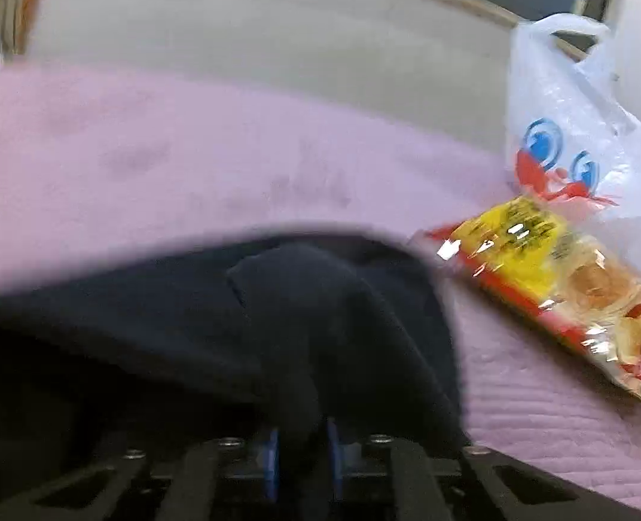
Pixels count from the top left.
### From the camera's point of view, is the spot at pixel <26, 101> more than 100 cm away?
No.

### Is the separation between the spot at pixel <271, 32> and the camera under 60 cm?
No.

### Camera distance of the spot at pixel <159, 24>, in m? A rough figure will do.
1.24 m.

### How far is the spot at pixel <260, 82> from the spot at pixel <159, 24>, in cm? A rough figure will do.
40 cm.

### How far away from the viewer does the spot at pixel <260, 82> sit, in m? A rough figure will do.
1.34 m.

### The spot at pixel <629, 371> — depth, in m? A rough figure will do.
0.26 m.

